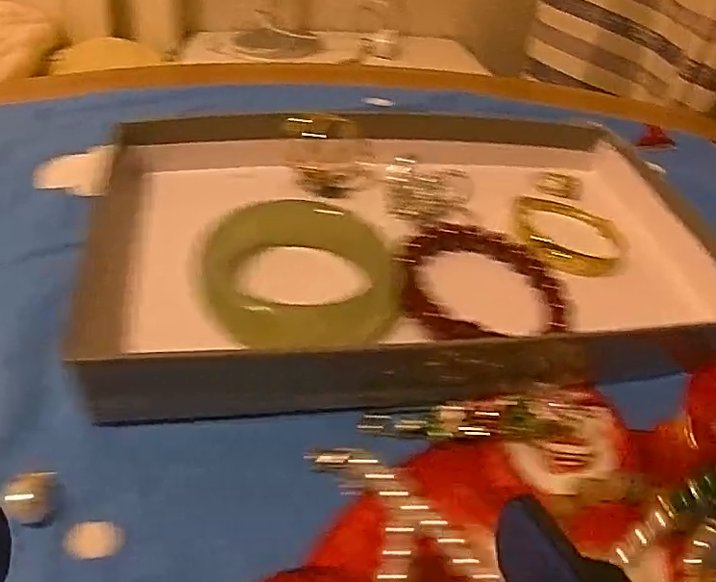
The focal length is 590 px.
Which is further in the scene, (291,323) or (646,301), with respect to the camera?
(646,301)

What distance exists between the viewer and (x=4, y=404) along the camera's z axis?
17.8cm

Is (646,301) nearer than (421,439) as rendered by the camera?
No

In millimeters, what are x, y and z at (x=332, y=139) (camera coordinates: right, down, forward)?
(-12, -83, 317)

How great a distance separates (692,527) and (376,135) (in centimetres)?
24.8

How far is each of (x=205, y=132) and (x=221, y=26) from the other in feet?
2.782

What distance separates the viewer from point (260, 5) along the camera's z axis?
1008 mm

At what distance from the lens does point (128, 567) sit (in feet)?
0.474

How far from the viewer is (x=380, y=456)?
18.6 centimetres

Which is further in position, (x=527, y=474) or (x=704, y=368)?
(x=704, y=368)

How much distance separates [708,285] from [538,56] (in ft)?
2.306

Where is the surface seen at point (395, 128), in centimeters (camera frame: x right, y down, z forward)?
(2.3, -9.0, 32.4)

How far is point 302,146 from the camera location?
0.314 metres

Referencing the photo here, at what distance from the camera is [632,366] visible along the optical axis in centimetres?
22.1

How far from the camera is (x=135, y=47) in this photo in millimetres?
913

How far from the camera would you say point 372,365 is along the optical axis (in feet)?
0.612

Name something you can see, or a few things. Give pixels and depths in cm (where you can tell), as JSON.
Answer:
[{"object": "tray", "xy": [380, 368], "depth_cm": 18.8}, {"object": "wide bangle", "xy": [303, 272]}, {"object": "single bead", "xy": [27, 497], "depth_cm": 14.5}, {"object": "bead bracelet", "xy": [481, 282]}, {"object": "thin bangle", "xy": [568, 236]}]

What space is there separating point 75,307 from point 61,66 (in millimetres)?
842
